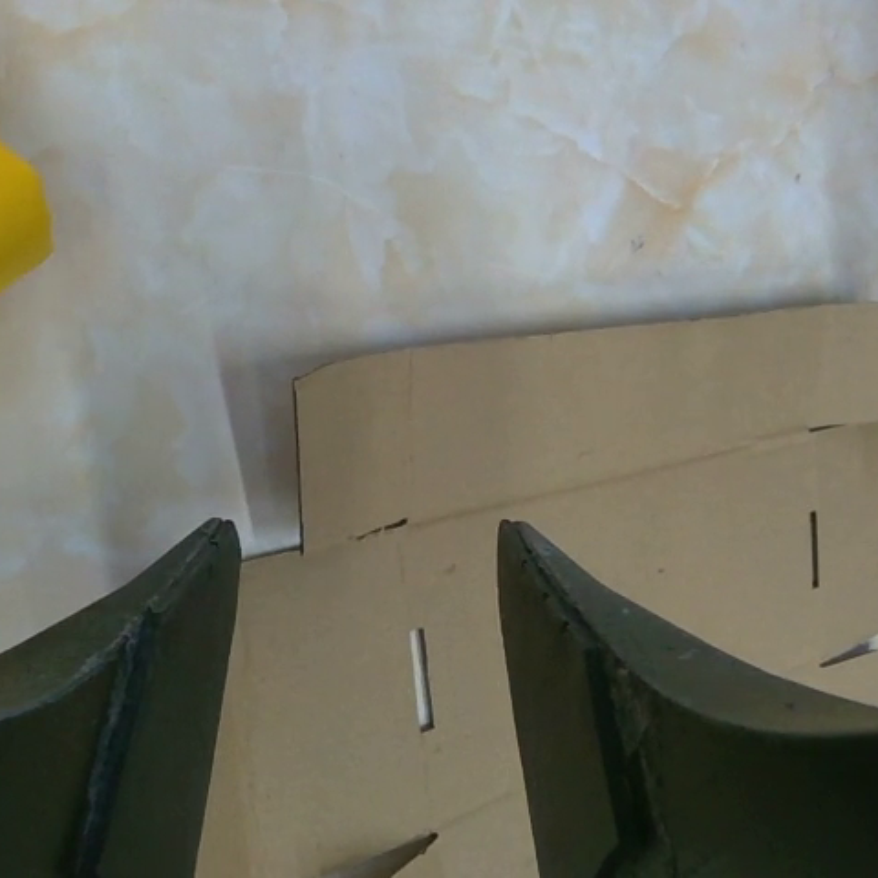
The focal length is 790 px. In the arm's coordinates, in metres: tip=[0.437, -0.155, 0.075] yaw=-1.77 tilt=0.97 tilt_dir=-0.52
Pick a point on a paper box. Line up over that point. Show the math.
Paper box: pixel (694, 447)
Spot straight below the gripper: (270, 521)
Offset right in the picture ≈ 0.150 m
Offset up in the picture ≈ 0.020 m
Picture right, in the arm's axes = (cos(yaw), sin(yaw)) = (cos(-1.77), sin(-1.77)) = (-0.198, -0.980)
Picture up, in the arm's axes = (-sin(yaw), cos(yaw)) = (0.980, -0.198)
Move = offset right · picture right + offset up · picture up = 0.150 · (-0.198, -0.980) + 0.020 · (0.980, -0.198) = (-0.010, -0.151) m
New position = tip + move = (0.437, -0.155) + (-0.010, -0.151) = (0.427, -0.306) m
Length of the move = √((-0.010)² + (-0.151)²) = 0.151 m
Already lined up (within 0.02 m)? 0.151 ≥ 0.02, so no
